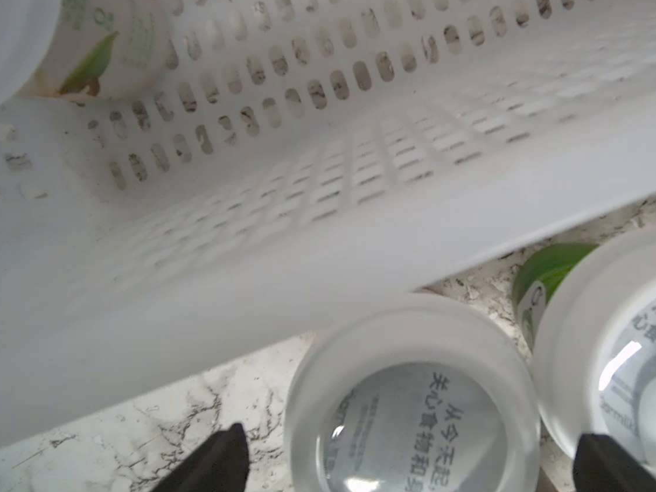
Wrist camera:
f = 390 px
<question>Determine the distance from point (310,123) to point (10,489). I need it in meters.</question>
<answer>Close to 0.206 m.</answer>
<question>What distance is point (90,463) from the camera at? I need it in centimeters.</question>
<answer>Maybe 20.6 cm.</answer>
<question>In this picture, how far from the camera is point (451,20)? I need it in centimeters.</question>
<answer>Maybe 14.4 cm.</answer>
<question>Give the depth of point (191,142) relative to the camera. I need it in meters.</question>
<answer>I'd say 0.167 m.</answer>
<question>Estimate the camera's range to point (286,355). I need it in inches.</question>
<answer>Its depth is about 7.2 in.</answer>
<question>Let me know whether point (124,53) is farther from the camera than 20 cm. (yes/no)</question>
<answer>No.</answer>
